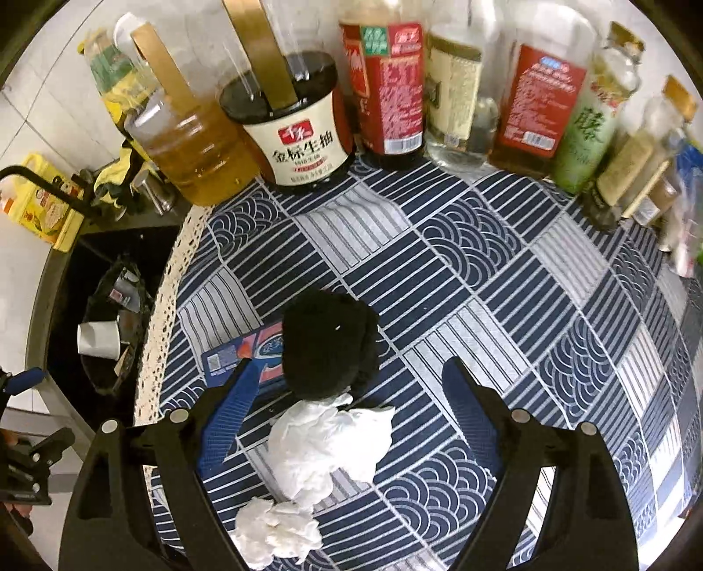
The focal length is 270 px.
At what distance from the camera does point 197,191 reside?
24.3cm

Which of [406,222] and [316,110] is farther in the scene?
[406,222]

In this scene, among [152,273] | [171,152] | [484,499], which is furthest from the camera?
[152,273]

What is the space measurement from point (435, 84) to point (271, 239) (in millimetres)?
192

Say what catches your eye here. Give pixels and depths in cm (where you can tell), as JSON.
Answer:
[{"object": "blue packet", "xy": [248, 352]}, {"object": "blue patterned tablecloth", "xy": [505, 307], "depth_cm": 18.3}, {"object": "black fuzzy ball", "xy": [330, 346], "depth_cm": 12.8}]

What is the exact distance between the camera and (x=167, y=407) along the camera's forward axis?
0.651 ft

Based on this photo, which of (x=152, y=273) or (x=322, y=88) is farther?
(x=152, y=273)

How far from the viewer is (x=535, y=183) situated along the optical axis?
0.211 metres

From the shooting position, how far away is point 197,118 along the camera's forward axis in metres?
0.170

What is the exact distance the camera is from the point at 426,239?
0.695ft

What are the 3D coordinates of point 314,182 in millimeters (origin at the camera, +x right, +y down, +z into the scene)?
(-30, -100, 232)

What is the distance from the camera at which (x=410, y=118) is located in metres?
0.179

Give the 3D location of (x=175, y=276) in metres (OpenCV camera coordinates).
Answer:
(-0.179, -0.016, 0.242)

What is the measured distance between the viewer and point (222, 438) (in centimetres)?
7.6

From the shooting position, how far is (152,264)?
0.366m

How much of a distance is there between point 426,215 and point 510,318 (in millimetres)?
110

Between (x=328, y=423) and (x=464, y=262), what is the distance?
154mm

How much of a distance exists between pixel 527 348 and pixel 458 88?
199 mm
